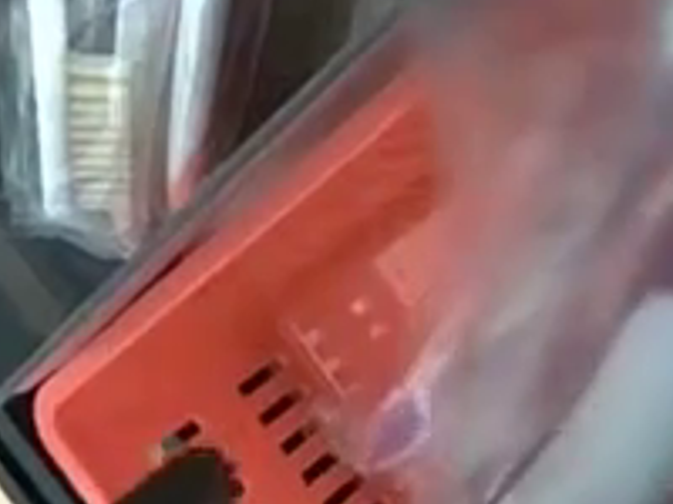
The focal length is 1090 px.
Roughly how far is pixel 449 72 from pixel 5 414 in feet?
0.50

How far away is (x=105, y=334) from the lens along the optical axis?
0.560 feet

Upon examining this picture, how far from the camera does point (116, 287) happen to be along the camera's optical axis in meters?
0.15

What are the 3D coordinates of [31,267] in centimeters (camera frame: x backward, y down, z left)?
(-18.7, 0.3, 5.3)

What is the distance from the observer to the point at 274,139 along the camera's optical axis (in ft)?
0.44

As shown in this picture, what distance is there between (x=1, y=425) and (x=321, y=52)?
11.4cm

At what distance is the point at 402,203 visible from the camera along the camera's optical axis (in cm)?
18.7

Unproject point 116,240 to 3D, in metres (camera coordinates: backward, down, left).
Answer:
(-0.185, -0.002, 0.038)

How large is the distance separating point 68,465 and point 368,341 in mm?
63

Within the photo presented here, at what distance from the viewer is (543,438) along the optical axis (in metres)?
0.10

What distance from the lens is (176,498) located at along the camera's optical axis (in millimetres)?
90

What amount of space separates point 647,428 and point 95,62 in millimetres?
111

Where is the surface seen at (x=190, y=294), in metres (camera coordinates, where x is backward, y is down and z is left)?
(-0.163, 0.006, 0.022)

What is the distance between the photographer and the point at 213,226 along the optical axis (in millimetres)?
151

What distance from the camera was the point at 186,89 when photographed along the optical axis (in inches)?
6.92

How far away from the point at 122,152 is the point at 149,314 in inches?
1.17

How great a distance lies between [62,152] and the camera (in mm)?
178
